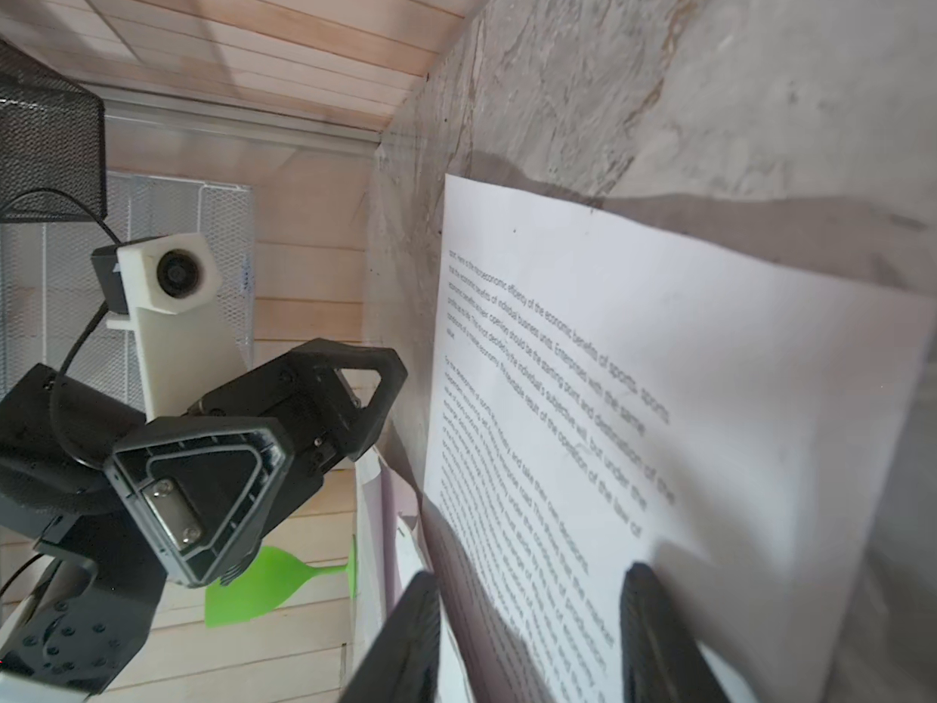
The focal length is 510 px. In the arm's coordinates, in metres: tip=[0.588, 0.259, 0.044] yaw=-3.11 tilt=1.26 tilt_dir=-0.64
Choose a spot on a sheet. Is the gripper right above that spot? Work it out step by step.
Sheet: at (669, 406)
Where the gripper would land: (626, 579)
Offset right in the picture ≈ 0.017 m
Offset up in the picture ≈ 0.032 m
Picture right, in the arm's axes = (cos(yaw), sin(yaw)) = (cos(-3.11), sin(-3.11)) = (-1.000, -0.032)
Picture up, in the arm's axes = (-sin(yaw), cos(yaw)) = (0.032, -1.000)
Move = offset right · picture right + offset up · picture up = 0.017 · (-1.000, -0.032) + 0.032 · (0.032, -1.000) = (-0.016, -0.033) m
New position = tip + move = (0.588, 0.259) + (-0.016, -0.033) = (0.572, 0.226) m
Distance to move = √((-0.016)² + (-0.033)²) = 0.037 m
Lined up (within 0.02 m)? 0.037 ≥ 0.02, so no
